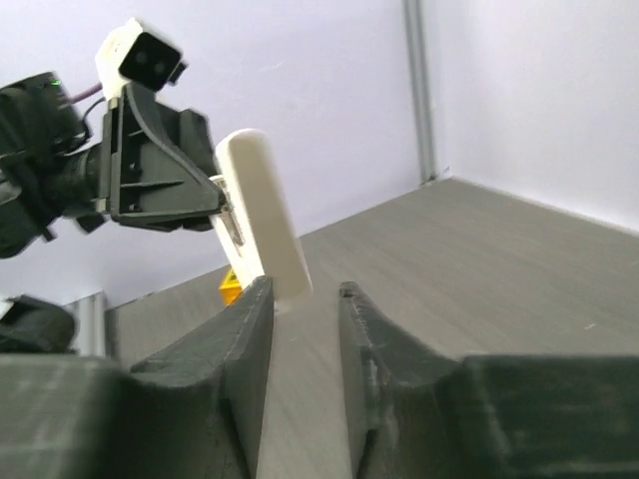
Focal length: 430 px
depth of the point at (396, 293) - 59.1 centimeters
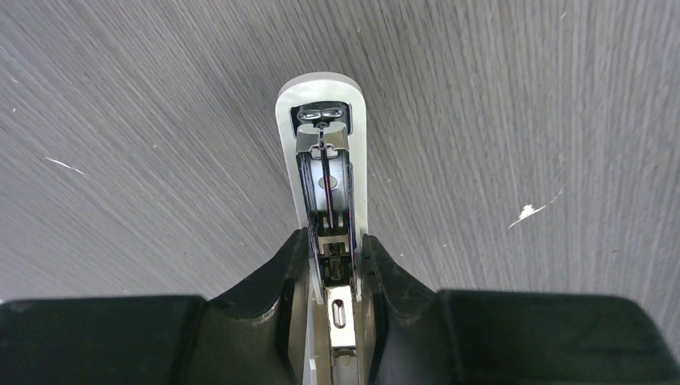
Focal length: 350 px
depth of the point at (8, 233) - 31.0 centimeters
